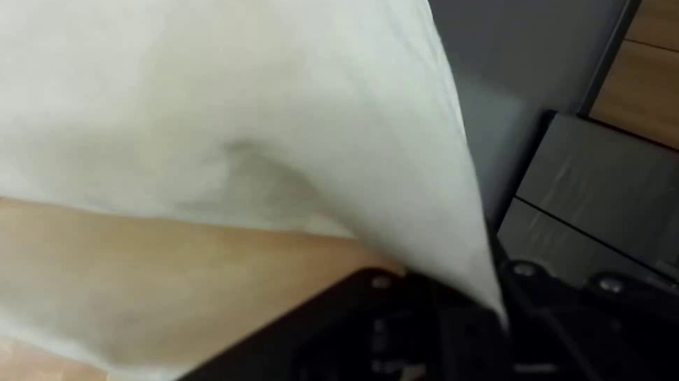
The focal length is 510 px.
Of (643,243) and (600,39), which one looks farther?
(600,39)

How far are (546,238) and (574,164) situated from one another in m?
0.309

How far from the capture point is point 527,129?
1.979m

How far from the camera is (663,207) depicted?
1682 millimetres

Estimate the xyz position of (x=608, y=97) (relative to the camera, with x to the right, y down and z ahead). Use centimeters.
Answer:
(108.0, -37.7, 200.5)

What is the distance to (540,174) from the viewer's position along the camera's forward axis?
2.039 metres

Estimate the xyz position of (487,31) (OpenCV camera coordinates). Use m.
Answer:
(0.478, -0.512, 1.632)

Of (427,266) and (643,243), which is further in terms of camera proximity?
(643,243)

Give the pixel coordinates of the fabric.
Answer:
[236, 81]

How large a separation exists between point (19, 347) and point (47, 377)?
3.1 centimetres

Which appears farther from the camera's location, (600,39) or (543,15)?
(600,39)

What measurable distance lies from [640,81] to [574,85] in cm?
23.7

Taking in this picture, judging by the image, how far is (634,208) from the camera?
175.2 centimetres

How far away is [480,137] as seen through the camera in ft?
6.005

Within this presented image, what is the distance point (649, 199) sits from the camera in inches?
67.74

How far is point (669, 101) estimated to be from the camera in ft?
5.985

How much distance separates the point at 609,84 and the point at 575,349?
2.231 meters

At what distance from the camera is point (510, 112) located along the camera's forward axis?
1870 mm
